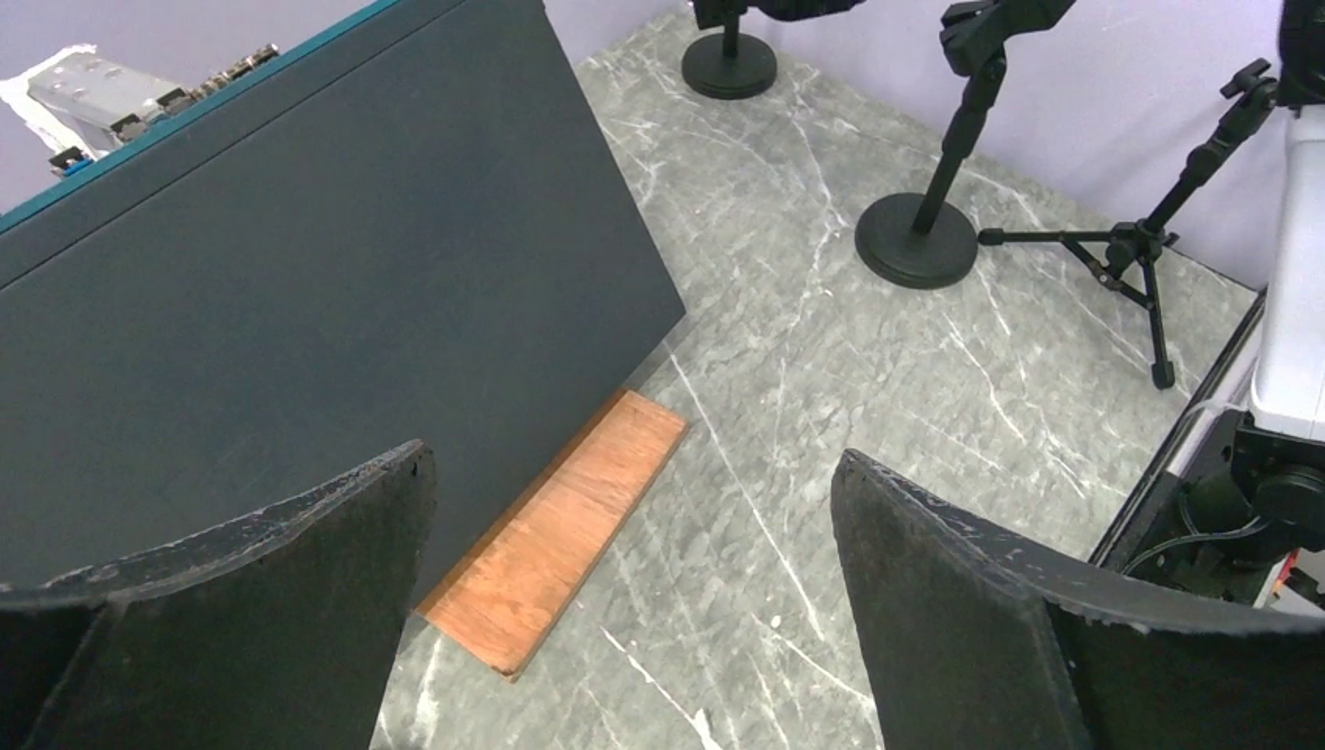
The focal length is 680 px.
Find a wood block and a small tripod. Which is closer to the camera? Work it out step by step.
Wood block: pixel (499, 602), depth ~ 45.2 cm
Small tripod: pixel (1138, 238), depth ~ 55.0 cm
Comparison: 45.2 < 55.0
Closer to the camera: wood block
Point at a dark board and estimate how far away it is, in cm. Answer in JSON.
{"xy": [357, 274], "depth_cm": 36.3}
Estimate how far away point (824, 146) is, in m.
0.706
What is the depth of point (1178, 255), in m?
0.619
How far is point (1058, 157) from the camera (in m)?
0.684
